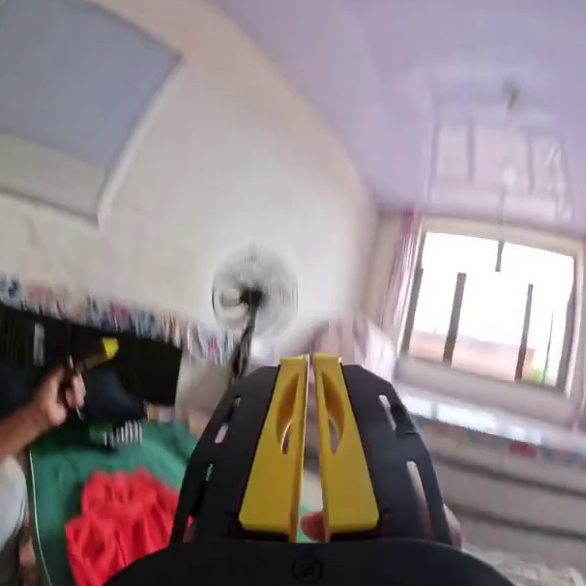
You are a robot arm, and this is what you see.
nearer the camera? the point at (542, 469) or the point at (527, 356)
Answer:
I'd say the point at (542, 469).
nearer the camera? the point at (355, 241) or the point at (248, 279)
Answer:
I'd say the point at (248, 279).
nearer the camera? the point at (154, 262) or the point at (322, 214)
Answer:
I'd say the point at (154, 262).
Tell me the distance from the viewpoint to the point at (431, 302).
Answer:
Roughly 381 cm from the viewpoint.
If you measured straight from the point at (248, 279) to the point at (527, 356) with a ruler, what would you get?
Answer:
373 cm
